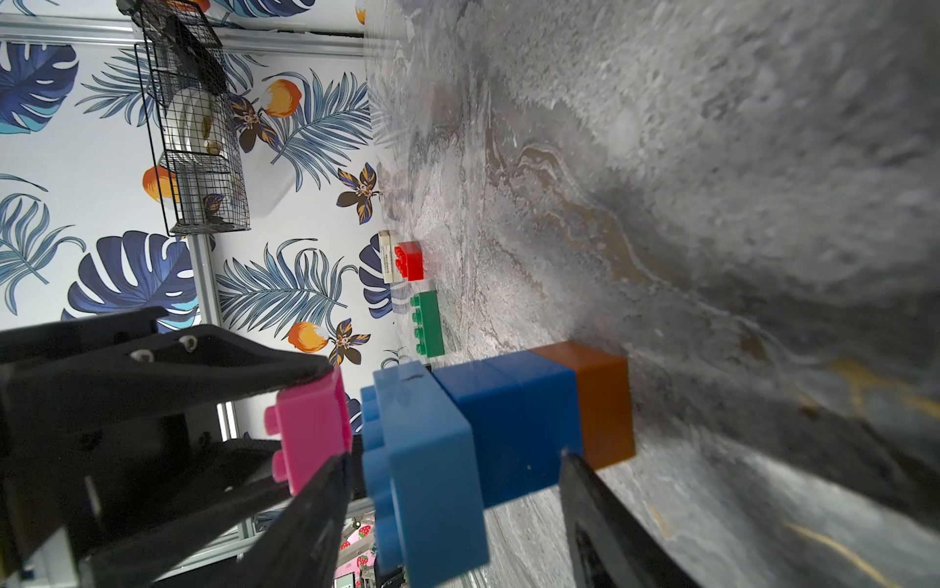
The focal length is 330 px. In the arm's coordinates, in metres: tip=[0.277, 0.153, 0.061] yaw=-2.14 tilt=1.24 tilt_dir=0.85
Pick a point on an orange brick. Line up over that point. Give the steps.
Orange brick: pixel (603, 402)
Going straight down, the gripper lands at: (619, 428)
Offset right in the image: about 0.002 m
Offset up in the image: about 0.015 m
Image right, in the arm's axes = (cos(yaw), sin(yaw)) = (cos(-2.14), sin(-2.14)) = (-0.539, -0.842)
Image up, in the arm's axes = (-sin(yaw), cos(yaw)) = (0.842, -0.539)
Move = offset right * image right + offset up * image up = 0.002 * (-0.539, -0.842) + 0.015 * (0.842, -0.539) = (0.012, -0.010) m
Target = tip + move = (0.277, 0.153) + (0.012, -0.010) = (0.289, 0.143) m
Length of the move = sqrt(0.012^2 + (-0.010)^2) = 0.016 m
Lined up to begin with (within 0.02 m)? 0.016 < 0.02, so yes
